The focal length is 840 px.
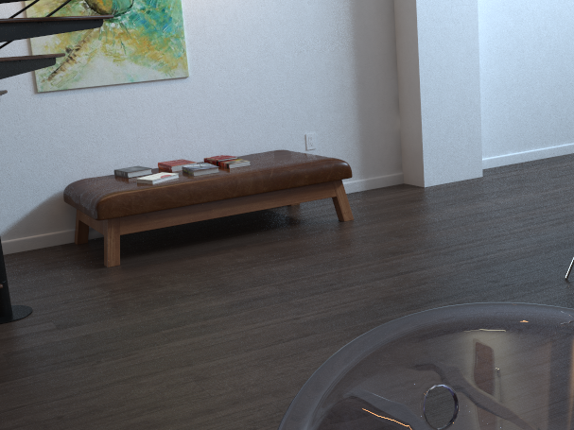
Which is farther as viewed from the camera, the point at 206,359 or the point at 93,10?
the point at 93,10

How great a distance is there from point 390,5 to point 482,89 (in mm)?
1193

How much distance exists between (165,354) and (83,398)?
48 centimetres

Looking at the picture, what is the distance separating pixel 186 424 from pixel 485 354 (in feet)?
7.42

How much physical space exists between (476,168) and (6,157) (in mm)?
3772

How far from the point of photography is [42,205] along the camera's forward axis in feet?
18.9

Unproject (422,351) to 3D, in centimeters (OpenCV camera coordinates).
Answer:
(12, 12, 73)

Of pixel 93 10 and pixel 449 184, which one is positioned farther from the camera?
pixel 449 184

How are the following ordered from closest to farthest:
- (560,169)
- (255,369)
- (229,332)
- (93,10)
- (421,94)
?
1. (255,369)
2. (229,332)
3. (93,10)
4. (421,94)
5. (560,169)

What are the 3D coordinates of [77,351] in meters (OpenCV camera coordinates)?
(-0.93, 0.60, 3.69)

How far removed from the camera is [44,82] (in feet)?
18.5

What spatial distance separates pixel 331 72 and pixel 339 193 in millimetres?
1280

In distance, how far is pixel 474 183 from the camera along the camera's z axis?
684 centimetres

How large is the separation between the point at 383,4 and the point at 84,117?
2.59 m

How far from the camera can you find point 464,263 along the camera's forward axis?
4.58 m

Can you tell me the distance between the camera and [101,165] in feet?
19.4

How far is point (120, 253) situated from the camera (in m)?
5.43

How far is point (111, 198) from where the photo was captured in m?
5.06

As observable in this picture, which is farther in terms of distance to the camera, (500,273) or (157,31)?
(157,31)

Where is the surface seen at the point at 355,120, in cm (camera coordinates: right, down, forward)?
(55, -76, 682)

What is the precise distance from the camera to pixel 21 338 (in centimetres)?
391

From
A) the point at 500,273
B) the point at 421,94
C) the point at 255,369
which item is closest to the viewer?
the point at 255,369

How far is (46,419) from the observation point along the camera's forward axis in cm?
300
